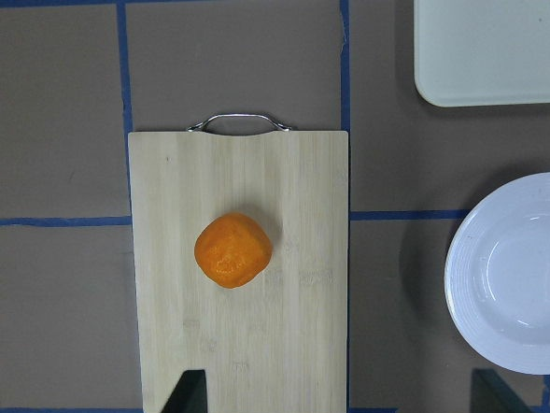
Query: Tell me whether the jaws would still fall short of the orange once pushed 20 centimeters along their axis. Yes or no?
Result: yes
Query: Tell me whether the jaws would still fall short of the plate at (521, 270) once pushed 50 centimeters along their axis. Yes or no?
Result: no
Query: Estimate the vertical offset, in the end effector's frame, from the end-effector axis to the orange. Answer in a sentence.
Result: In the gripper's frame, the orange sits relative to its pointing line, up or down, at 0.6 centimeters up.
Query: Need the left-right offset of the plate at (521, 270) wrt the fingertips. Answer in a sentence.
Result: The lateral move that lines the hand up with the plate at (521, 270) is 23.4 centimeters to the right.
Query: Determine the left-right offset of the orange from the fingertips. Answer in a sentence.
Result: Relative to the jaws, the side-to-side position of the orange is 8.0 centimeters to the left.
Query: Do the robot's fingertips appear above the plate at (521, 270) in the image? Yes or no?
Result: No.
